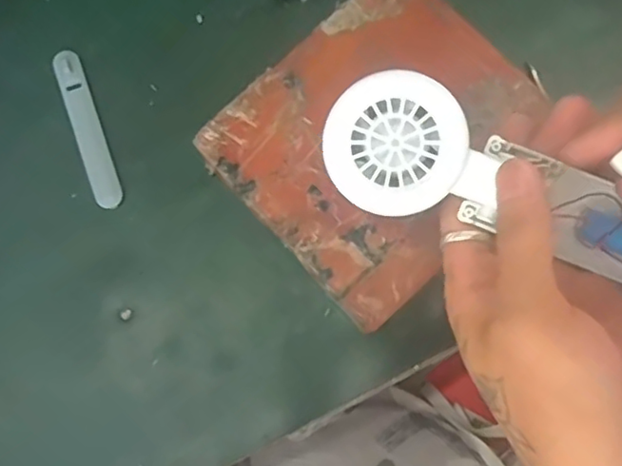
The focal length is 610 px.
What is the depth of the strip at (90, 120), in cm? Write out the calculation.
Edges: (62, 51), (113, 208)
True size ≈ 9.2 cm
Apparent size = √((113 - 62)² + (208 - 51)²) = 165 px
Distance = focal length × true size / apparent size = 610 × 9.2 / 165 = 34.0 cm
